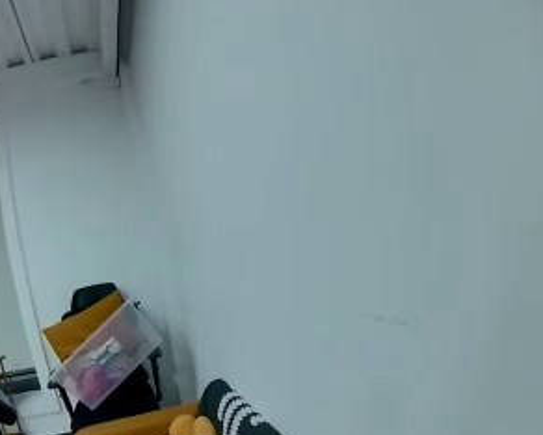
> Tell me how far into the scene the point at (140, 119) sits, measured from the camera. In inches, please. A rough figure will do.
76 in
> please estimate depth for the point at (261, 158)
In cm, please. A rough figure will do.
70 cm
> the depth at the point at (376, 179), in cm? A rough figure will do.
43 cm
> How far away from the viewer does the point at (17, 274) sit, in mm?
1372 mm
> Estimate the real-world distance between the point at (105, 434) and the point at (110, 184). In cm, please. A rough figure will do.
165 cm
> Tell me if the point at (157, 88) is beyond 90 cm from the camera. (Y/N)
Y
